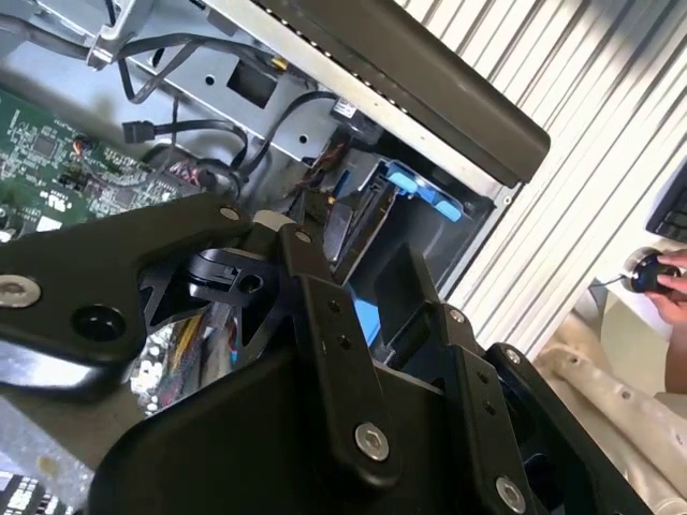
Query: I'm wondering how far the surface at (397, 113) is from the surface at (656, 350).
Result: They're about 89.5 cm apart.
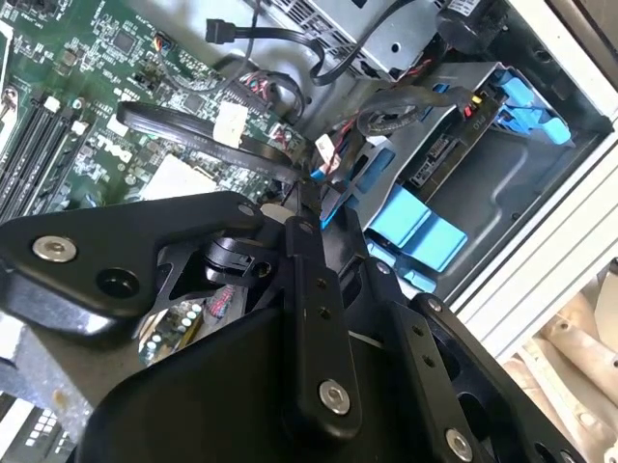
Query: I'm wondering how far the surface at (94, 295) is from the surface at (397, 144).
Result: They're about 18.8 cm apart.
